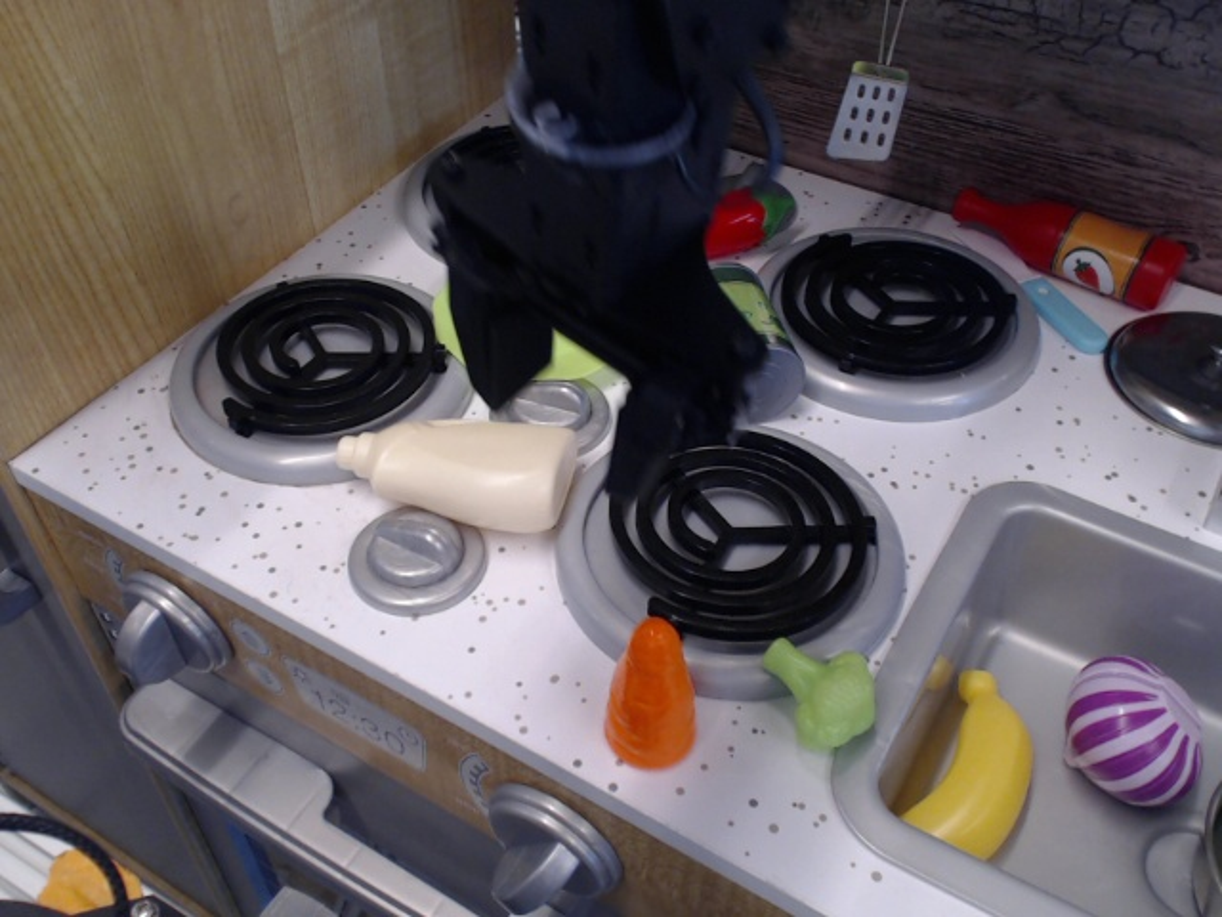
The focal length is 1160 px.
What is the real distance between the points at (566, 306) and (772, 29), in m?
0.088
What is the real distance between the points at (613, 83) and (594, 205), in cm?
3.3
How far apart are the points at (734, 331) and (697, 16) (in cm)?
7.6
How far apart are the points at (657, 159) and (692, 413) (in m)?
0.070
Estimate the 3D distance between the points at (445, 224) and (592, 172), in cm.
7.5
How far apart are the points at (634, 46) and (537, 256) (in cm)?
6.8
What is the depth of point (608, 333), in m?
0.294
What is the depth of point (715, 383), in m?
0.282
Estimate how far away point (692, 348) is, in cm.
27.1
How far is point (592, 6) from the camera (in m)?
0.220
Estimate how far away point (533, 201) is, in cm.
26.9
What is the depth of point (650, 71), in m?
0.234
